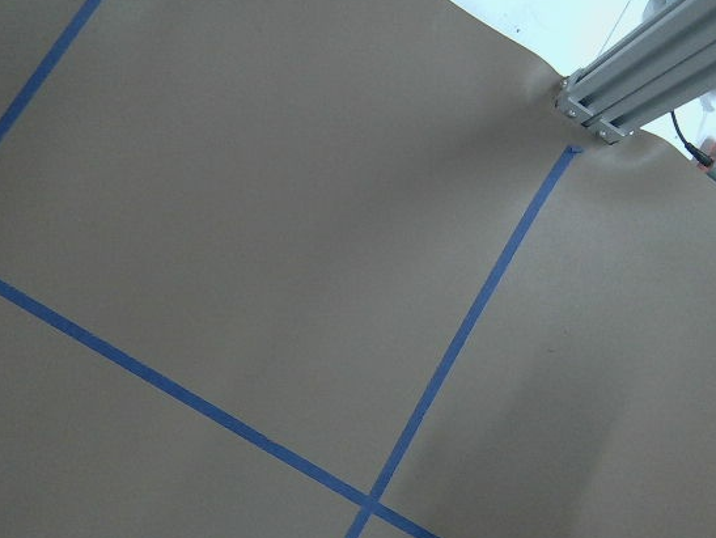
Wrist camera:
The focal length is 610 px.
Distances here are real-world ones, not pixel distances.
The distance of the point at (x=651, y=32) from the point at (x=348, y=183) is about 0.24 m.
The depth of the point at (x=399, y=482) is 0.49 m.
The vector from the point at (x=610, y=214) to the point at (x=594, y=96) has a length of 0.10 m.
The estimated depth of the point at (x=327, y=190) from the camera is 0.50 m.
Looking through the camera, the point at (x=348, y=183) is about 0.50 m away.
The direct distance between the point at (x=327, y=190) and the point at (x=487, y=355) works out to 0.19 m.
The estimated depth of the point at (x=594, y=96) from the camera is 0.50 m.
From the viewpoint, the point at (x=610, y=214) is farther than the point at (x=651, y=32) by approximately 0.13 m.
